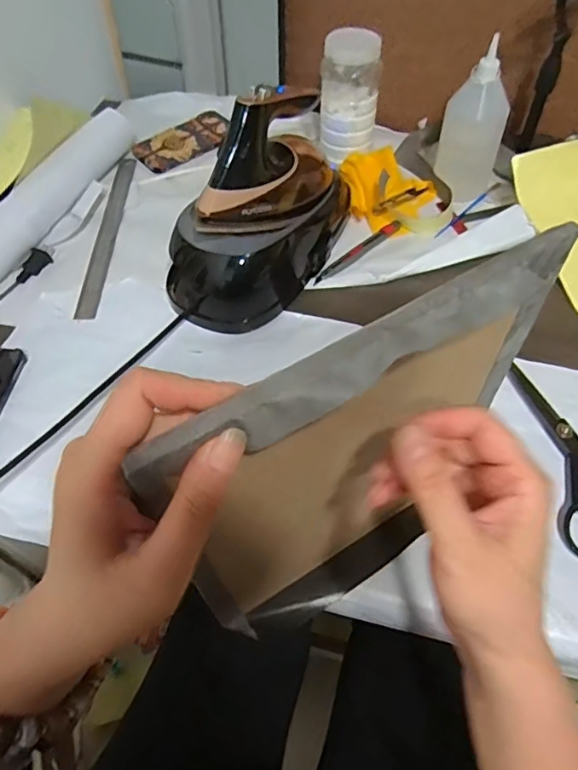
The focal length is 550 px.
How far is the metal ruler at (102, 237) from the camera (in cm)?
76.8
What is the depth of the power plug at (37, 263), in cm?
71.9
